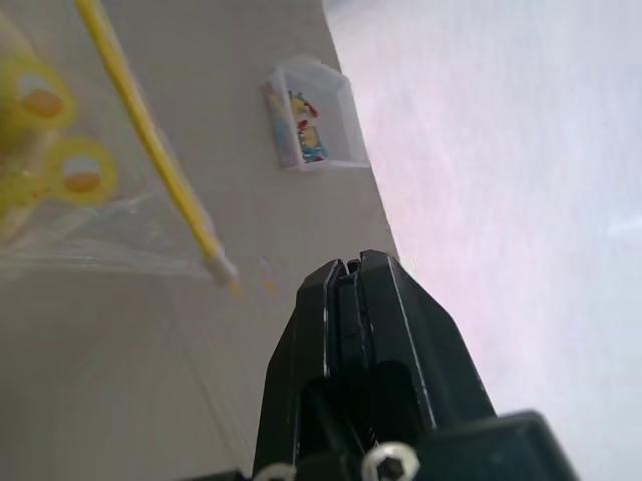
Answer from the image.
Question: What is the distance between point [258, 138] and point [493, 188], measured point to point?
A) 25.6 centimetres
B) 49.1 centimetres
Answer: B)

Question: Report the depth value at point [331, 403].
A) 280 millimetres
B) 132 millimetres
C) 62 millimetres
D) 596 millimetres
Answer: C)

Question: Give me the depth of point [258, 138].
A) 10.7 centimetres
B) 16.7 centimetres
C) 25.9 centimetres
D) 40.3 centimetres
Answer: D)

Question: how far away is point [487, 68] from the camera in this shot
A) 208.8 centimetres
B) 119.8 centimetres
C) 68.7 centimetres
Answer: C)

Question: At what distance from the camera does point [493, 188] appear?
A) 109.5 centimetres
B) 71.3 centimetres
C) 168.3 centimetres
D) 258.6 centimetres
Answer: B)

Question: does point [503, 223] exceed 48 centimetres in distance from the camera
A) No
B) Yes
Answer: B)

